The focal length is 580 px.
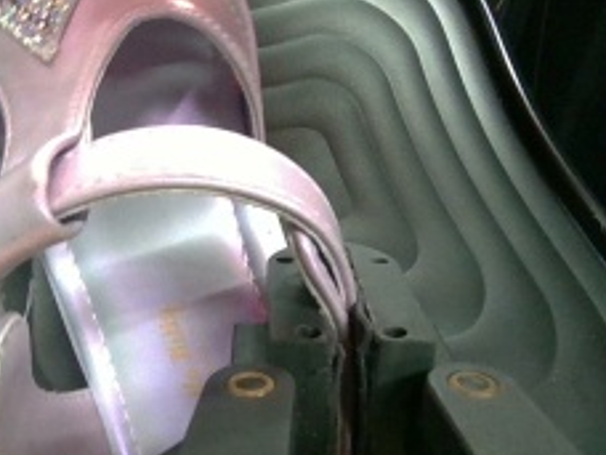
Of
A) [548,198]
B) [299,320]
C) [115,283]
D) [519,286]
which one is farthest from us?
[548,198]

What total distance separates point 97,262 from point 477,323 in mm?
126

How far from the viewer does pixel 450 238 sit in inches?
8.21

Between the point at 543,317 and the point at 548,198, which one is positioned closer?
the point at 543,317

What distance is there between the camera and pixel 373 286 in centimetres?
9.5

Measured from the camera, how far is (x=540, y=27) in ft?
5.493

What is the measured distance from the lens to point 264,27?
0.238 meters

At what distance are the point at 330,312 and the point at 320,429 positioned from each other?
0.058ft

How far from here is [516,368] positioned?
18.5cm

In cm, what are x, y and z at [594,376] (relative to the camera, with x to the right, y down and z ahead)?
(9.5, 4.9, 19.1)

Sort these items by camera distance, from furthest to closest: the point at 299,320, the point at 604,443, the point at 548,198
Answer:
the point at 548,198 → the point at 604,443 → the point at 299,320

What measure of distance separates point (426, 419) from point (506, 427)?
11 mm

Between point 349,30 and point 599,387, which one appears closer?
point 599,387

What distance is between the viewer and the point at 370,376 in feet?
0.267

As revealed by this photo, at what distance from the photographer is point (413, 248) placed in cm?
20.4

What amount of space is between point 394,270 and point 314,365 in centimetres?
3.0

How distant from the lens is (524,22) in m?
1.643

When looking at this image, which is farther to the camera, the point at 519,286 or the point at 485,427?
the point at 519,286

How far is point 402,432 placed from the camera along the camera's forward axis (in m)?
0.082

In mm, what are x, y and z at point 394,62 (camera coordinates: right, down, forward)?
(37, -68, 245)

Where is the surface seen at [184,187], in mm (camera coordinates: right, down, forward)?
(-16, -5, 76)

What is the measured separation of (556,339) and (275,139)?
0.119 meters

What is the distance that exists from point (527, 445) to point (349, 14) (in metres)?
0.220
